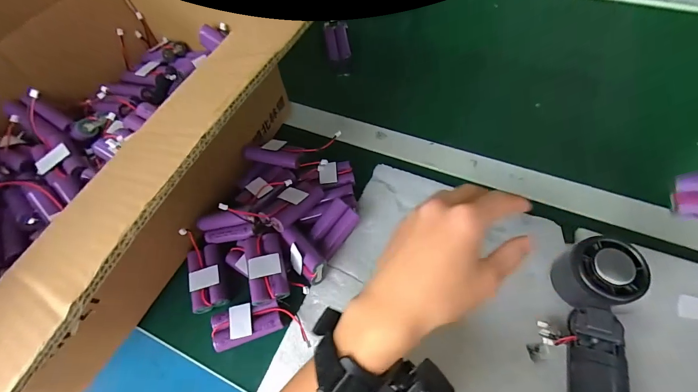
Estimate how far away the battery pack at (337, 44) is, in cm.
54.8
